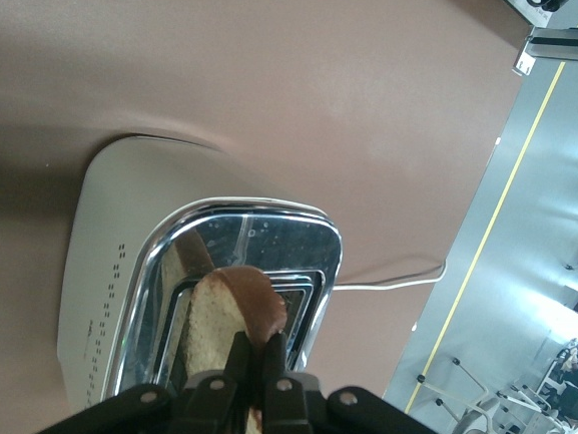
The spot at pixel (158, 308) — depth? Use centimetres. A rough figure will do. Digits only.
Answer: 21
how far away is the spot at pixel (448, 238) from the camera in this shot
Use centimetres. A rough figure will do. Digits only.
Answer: 76
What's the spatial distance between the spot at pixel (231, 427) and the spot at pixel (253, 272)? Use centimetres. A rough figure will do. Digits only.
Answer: 7
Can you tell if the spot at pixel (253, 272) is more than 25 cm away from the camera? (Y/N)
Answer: N
